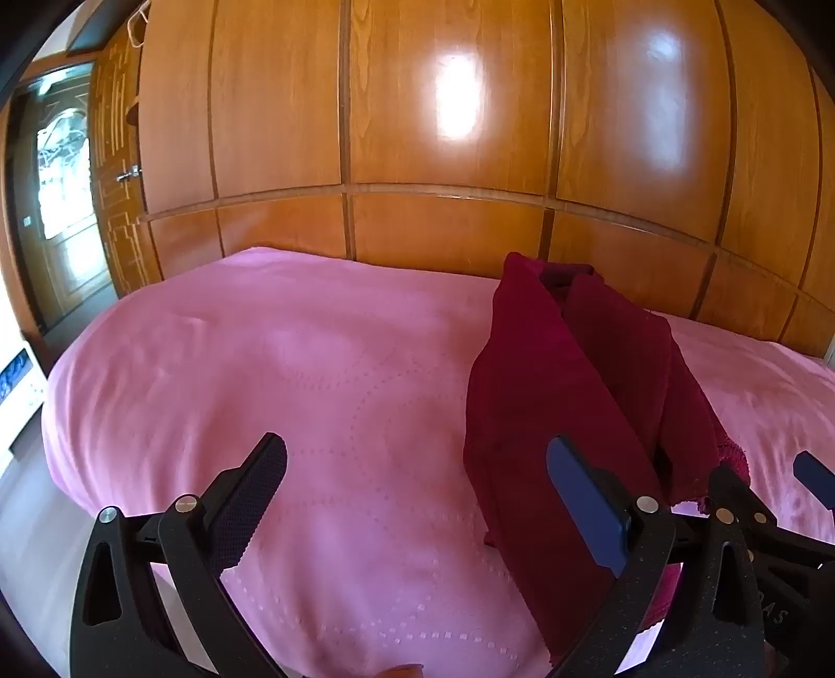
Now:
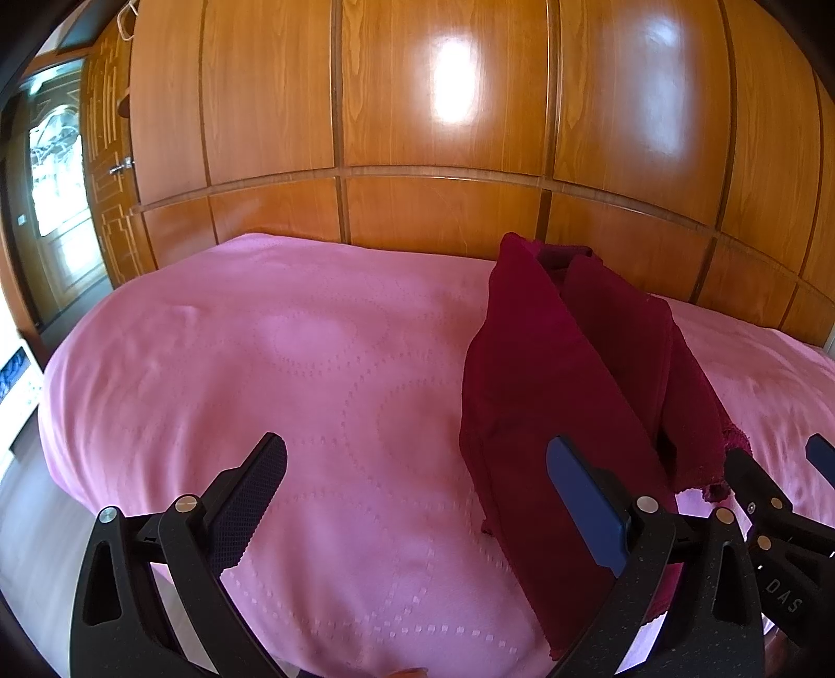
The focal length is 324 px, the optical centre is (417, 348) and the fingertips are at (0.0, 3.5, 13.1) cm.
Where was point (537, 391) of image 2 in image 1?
[538, 411]
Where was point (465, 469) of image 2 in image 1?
[469, 483]
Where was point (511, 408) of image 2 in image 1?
[513, 426]
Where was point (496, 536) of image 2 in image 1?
[498, 548]
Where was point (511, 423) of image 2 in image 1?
[513, 440]
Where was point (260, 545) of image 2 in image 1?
[269, 552]
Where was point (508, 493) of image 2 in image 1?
[509, 507]
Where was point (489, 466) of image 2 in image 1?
[492, 481]
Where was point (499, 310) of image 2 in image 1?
[503, 327]
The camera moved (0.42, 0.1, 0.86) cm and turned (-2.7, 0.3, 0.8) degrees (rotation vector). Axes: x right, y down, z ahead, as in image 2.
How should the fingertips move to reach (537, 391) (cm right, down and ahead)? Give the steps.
Match in image 1: (538, 411)
Lens distortion: small
With the camera's turn undone = (538, 411) rotated by (2.7, -0.3, -0.8) degrees = (536, 394)
Shift in y = 394 - 391 = 3 px, too small to triangulate
Depth ~ 21.2 cm
Right of the camera ~ 8.4 cm
Down from the camera ~ 3.0 cm
Offset = (right, down, depth) - fingertips = (8.4, 3.0, 21.2) - (0.0, 3.5, 13.1) = (8.4, -0.5, 8.1) cm
Between the fingers? no
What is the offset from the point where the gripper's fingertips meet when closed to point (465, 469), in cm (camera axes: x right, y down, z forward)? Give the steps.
Match in image 1: (469, 483)
Lens distortion: small
With the camera's turn undone = (469, 483) rotated by (2.7, -0.3, -0.8) degrees = (468, 465)
Shift in y = 465 - 469 = -4 px, too small to triangulate
Depth ~ 21.5 cm
Right of the camera ~ 3.4 cm
Down from the camera ~ 8.6 cm
Offset = (right, down, depth) - fingertips = (3.4, 8.6, 21.5) - (0.0, 3.5, 13.1) = (3.4, 5.1, 8.4) cm
Between the fingers? no
